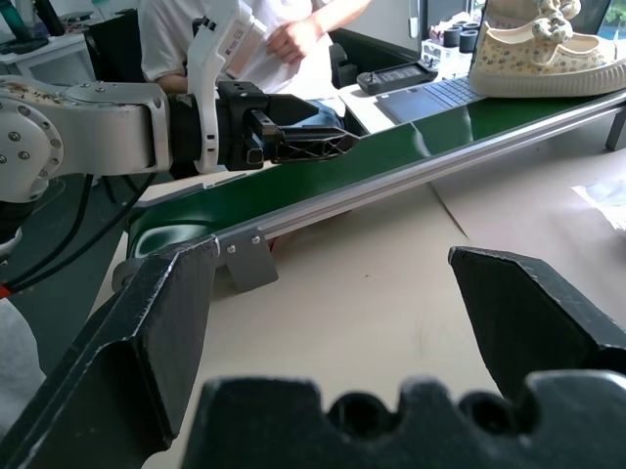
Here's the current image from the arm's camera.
Range to the spot at pixel 484,186 (inches)? Leave out the unit.

16

Give me the range from the camera to the person at 291,41. I need it in inches. Leave out the unit.

33

nearer the camera? the spot at pixel 55,99 or the spot at pixel 563,198

spot at pixel 55,99

Distance between the spot at pixel 373,189 and the person at 291,41 please
I need it in inches. Leave out the unit.

25

checking depth order, the spot at pixel 160,335 or the spot at pixel 373,189 nearer the camera?

spot at pixel 160,335

what is distance of the spot at pixel 572,243 to the camera
I need it in inches. Leave out the unit.

13

What's the distance to the spot at pixel 290,267 from the camera position (inches)? Leave out the unit.

14

Distance from the spot at pixel 572,243 to the spot at pixel 484,186 (inches)? Leave out the unit.

4

